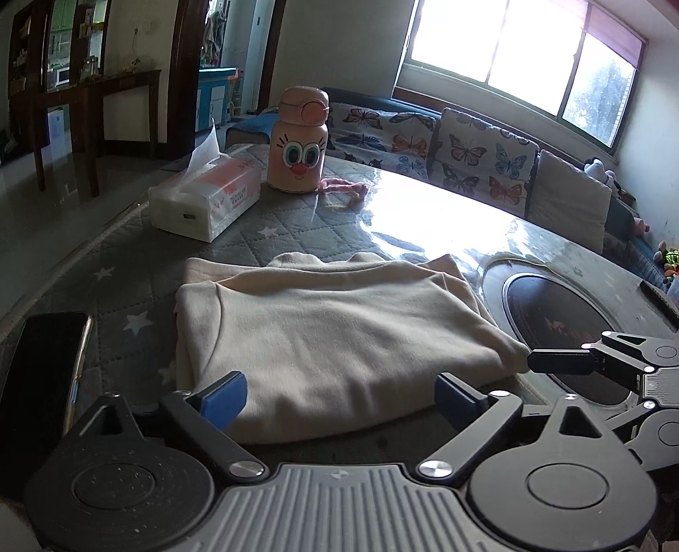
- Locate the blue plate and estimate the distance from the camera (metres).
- I don't see the blue plate anywhere in the frame.
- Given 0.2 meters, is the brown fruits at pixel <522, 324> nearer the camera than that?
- I don't see the brown fruits anywhere in the frame.
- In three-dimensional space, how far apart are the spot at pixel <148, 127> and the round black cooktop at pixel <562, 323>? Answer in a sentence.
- They're about 2.87 meters apart.
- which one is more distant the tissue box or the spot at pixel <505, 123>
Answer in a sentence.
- The spot at pixel <505, 123> is the farther one.
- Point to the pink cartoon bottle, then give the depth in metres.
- <300, 144>, 0.41 meters
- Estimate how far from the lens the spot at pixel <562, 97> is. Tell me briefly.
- 1.98 meters or so.
